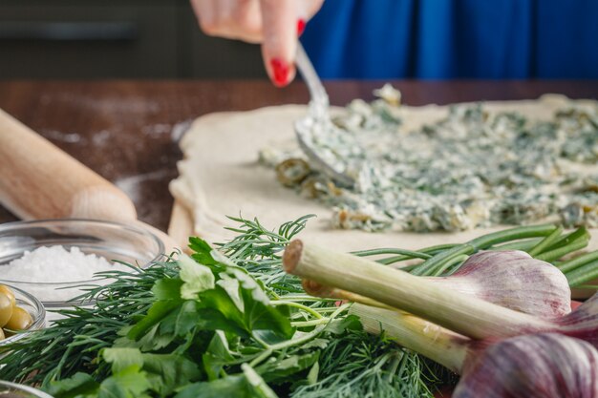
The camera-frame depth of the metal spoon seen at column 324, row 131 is 103.0 cm.
